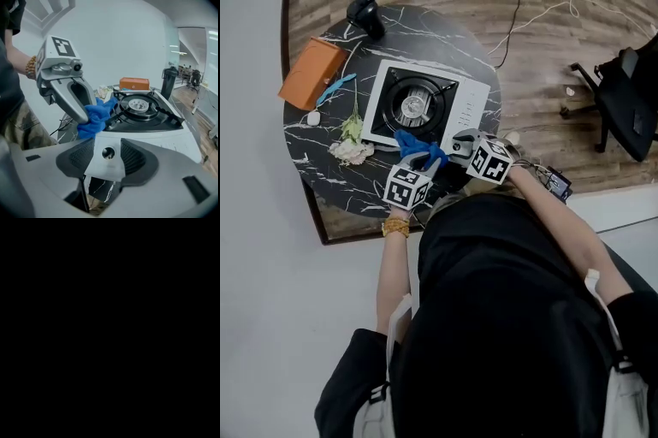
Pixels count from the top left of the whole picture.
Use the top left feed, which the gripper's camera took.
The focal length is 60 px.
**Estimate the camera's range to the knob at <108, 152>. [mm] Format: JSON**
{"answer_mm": 106}

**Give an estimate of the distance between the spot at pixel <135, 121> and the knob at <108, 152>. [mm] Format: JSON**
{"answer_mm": 100}

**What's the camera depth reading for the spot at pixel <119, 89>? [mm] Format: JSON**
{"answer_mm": 560}

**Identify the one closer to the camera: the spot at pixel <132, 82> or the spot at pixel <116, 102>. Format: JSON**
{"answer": "spot at pixel <116, 102>"}

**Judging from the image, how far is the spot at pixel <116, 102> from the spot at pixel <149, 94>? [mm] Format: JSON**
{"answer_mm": 159}

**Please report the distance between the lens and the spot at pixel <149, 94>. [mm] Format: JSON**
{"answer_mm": 248}

